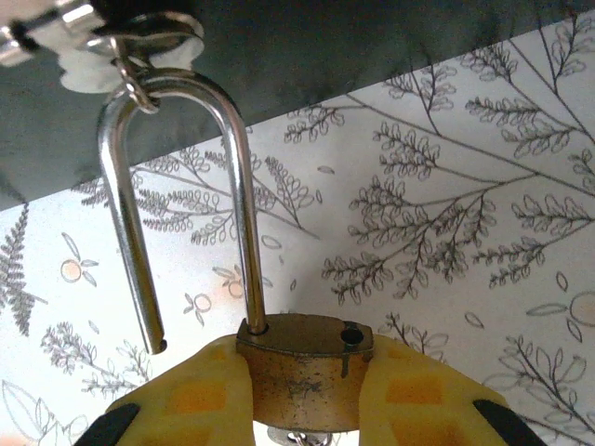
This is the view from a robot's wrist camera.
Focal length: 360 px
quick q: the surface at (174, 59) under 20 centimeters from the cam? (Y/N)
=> Y
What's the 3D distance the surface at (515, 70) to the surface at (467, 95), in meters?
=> It comes to 0.013 meters.
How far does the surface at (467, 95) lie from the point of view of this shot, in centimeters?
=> The surface at (467, 95) sits about 9.7 centimeters away.
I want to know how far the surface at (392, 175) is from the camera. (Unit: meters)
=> 0.102 meters or so.
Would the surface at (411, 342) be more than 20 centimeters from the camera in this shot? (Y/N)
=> N
